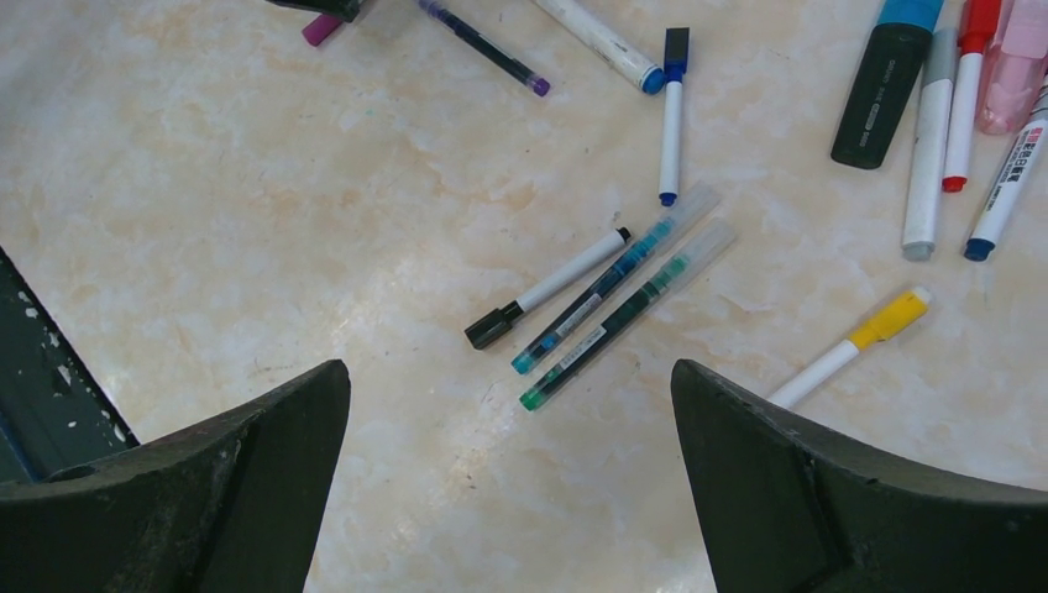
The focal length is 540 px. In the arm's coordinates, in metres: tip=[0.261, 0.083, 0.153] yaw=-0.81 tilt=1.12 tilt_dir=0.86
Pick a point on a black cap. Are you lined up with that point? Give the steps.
Black cap: at (492, 326)
Spot straight below the gripper: (570, 402)
Error right in the picture ≈ -0.040 m
Error up in the picture ≈ 0.041 m
Picture right, in the arm's axes = (cos(yaw), sin(yaw)) = (cos(-0.81), sin(-0.81)) = (0.689, -0.724)
Picture up, in the arm's axes = (-sin(yaw), cos(yaw)) = (0.724, 0.689)
Move = error right · picture right + error up · picture up = -0.040 · (0.689, -0.724) + 0.041 · (0.724, 0.689) = (0.002, 0.057) m
New position = tip + move = (0.261, 0.083) + (0.002, 0.057) = (0.263, 0.140) m
Distance to move = √(0.002² + 0.057²) = 0.057 m
Lined up (within 0.02 m)? 0.057 ≥ 0.02, so no
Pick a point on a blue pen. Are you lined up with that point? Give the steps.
Blue pen: at (692, 206)
Spot straight below the gripper: (570, 402)
Error right in the picture ≈ 0.069 m
Error up in the picture ≈ 0.101 m
Picture right, in the arm's axes = (cos(yaw), sin(yaw)) = (cos(-0.81), sin(-0.81)) = (0.689, -0.724)
Picture up, in the arm's axes = (-sin(yaw), cos(yaw)) = (0.724, 0.689)
Move = error right · picture right + error up · picture up = 0.069 · (0.689, -0.724) + 0.101 · (0.724, 0.689) = (0.121, 0.020) m
New position = tip + move = (0.261, 0.083) + (0.121, 0.020) = (0.382, 0.103) m
Distance to move = √(0.121² + 0.020²) = 0.123 m
Lined up (within 0.02 m)? 0.123 ≥ 0.02, so no
